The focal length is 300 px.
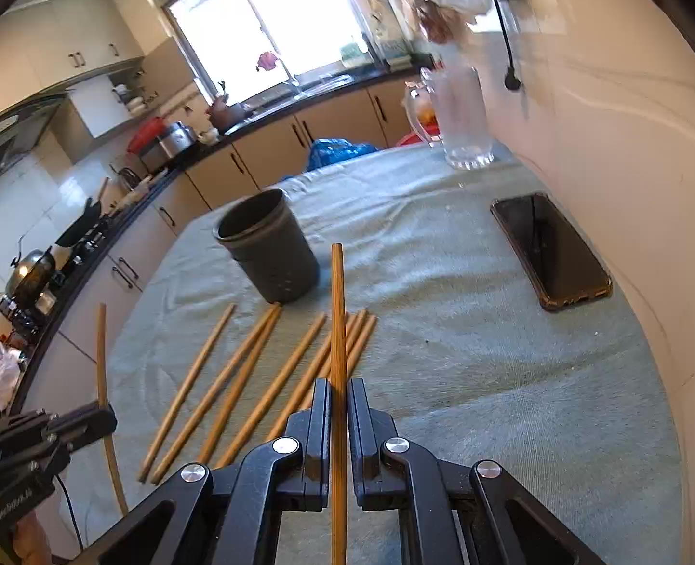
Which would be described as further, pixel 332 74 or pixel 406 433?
pixel 332 74

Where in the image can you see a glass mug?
[462,122]

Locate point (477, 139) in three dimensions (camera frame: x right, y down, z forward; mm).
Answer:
(194, -217, 374)

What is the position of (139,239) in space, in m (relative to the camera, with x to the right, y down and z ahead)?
(-0.931, -0.219, 1.090)

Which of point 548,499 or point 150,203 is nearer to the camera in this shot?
point 548,499

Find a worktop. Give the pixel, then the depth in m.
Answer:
[147,184], 1.197 m

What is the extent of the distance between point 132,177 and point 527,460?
2148 millimetres

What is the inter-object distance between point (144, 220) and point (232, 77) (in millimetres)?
1226

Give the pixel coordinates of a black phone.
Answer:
(552, 252)

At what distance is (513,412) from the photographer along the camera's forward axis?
0.533 feet

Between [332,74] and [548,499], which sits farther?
[332,74]

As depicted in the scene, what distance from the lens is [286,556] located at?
133mm

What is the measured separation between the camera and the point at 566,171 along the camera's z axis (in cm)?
41.3

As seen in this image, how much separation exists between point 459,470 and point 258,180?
165.2 centimetres

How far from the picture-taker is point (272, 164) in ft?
4.743

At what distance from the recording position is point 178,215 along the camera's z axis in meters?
1.362

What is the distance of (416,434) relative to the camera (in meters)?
0.177

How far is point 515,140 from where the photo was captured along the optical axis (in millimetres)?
599

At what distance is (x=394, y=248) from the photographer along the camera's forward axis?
0.321 m

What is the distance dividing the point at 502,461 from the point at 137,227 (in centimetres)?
145.6
